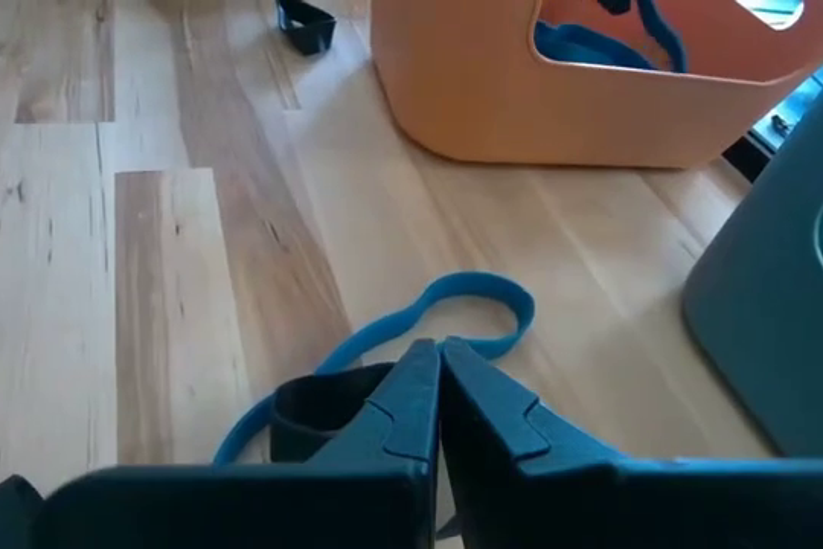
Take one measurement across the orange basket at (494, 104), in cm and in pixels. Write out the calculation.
Actual size ~ 24.1 cm
Opposite edges: (381, 83), (799, 83)
Size in pixels = 799 - 381 = 418 px
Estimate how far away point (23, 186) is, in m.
0.216
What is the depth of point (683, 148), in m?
0.313
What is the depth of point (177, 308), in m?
0.195
